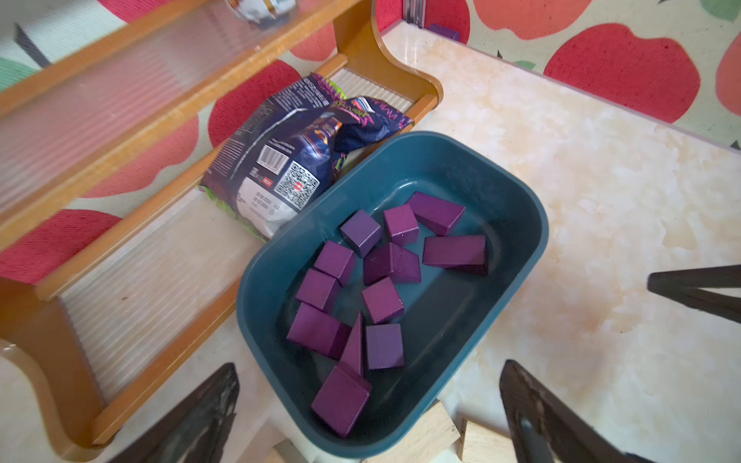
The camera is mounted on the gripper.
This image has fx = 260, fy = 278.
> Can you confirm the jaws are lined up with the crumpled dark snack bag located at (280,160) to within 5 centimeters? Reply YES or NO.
NO
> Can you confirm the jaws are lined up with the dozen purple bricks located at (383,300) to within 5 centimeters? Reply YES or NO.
NO
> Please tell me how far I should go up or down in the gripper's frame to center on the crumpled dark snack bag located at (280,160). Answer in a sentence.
In the gripper frame, the vertical correction needed to align with the crumpled dark snack bag located at (280,160) is 29 millimeters up.
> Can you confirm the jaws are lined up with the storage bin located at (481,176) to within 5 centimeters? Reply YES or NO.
NO
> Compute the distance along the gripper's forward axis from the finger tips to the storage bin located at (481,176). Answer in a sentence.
The storage bin located at (481,176) lies ahead of the gripper tips, along the gripper axis, by 178 millimeters.
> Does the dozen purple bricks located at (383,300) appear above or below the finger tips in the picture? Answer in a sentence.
In the picture, the dozen purple bricks located at (383,300) is above the finger tips.
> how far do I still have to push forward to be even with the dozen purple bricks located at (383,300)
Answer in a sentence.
The forward offset of the dozen purple bricks located at (383,300) from the gripper's fingertips along the gripper's axis is 111 millimeters.
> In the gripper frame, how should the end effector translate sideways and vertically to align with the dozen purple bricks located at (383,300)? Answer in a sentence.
To line the gripper up with the dozen purple bricks located at (383,300) in its own frame, it should move 15 millimeters right and 67 millimeters down.
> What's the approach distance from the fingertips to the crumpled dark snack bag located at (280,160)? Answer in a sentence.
In the pointing direction, the distance still to close between the jaws and the crumpled dark snack bag located at (280,160) is 180 millimeters.
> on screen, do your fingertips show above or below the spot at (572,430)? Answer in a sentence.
The fingertips appear above the spot at (572,430) in the picture.
